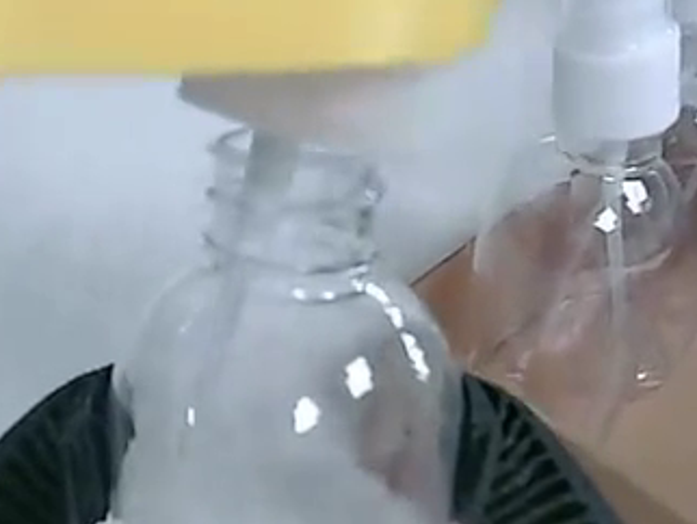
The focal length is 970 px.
the bottle at (282,483) range from camera - 11.9 cm
the spot at pixel (514,291) distance from viewpoint - 21.1 cm
farther from viewpoint the spot at pixel (466,293) vs the spot at pixel (602,273) - the spot at pixel (466,293)
the spot at pixel (27,202) vs the spot at pixel (265,425) nearer camera - the spot at pixel (265,425)
